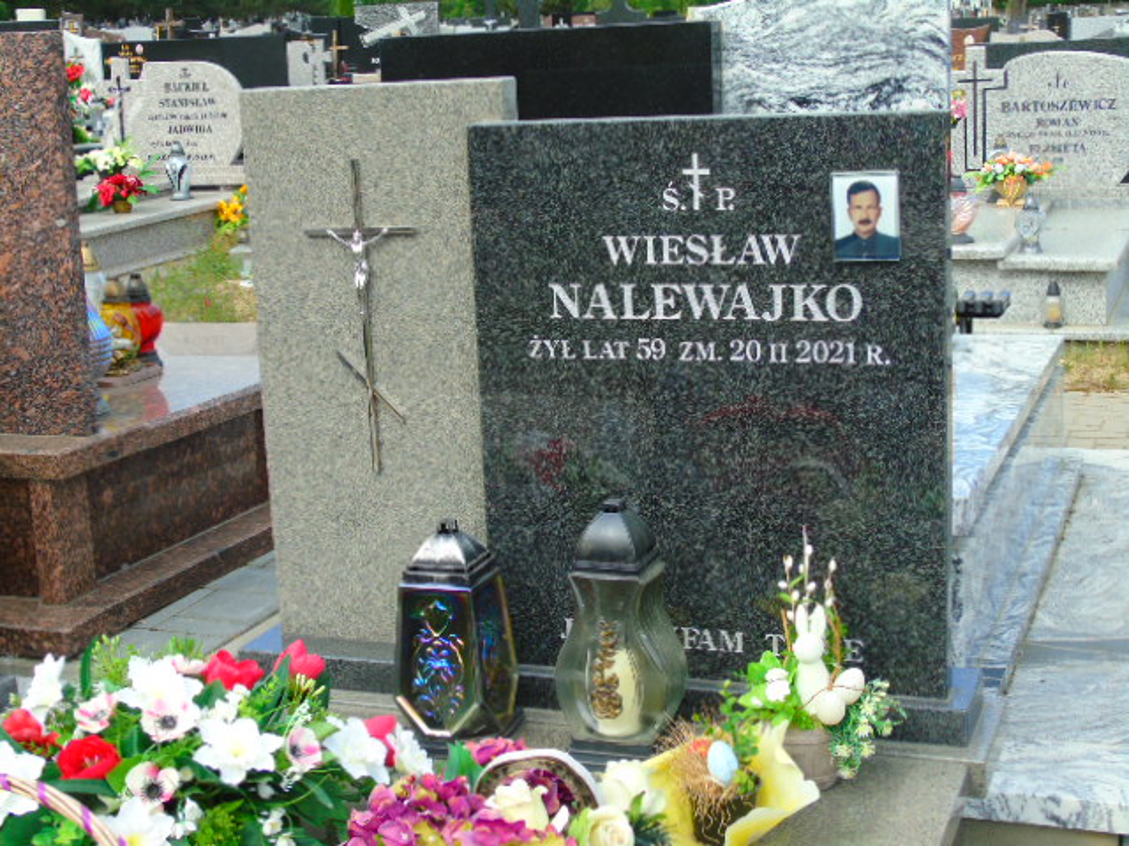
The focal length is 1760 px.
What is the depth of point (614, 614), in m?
2.252
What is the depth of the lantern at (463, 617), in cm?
240.7
